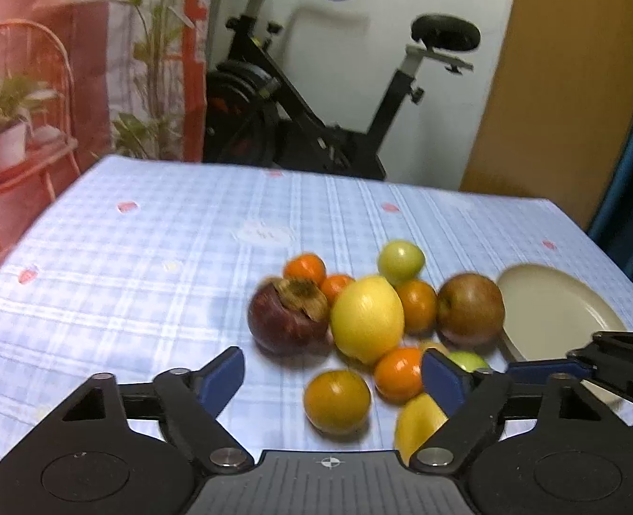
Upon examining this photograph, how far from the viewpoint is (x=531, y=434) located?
0.189 feet

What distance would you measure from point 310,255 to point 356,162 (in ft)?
2.792

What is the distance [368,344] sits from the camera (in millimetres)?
242

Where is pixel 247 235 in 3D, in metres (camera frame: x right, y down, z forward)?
(-0.074, -0.023, 0.372)

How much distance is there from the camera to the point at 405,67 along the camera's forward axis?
0.865 meters

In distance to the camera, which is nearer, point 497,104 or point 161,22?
point 497,104

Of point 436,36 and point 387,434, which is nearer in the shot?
point 387,434

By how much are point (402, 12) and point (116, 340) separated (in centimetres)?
125.2

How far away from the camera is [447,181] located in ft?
4.153

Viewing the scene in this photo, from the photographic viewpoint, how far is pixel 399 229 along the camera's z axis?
1.382 feet

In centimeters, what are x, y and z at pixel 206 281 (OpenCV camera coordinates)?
(-9.9, 2.2, 30.9)

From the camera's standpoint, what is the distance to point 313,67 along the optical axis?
1.217 m

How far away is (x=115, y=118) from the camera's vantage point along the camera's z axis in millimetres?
770

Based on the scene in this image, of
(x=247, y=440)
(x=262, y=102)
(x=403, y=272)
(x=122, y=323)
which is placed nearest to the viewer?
(x=247, y=440)

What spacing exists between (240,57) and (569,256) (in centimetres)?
109.8

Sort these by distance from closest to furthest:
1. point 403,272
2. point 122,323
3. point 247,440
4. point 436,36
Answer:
point 247,440, point 122,323, point 403,272, point 436,36

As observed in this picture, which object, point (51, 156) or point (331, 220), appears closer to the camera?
point (331, 220)

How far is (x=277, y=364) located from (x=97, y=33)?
33.59 inches

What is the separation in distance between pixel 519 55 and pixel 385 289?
1.881ft

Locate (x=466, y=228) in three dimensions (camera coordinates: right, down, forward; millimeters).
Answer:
(204, -40, 451)

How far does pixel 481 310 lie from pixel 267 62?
1.045 m

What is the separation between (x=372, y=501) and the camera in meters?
0.047

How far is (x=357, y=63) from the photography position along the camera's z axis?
114.7cm
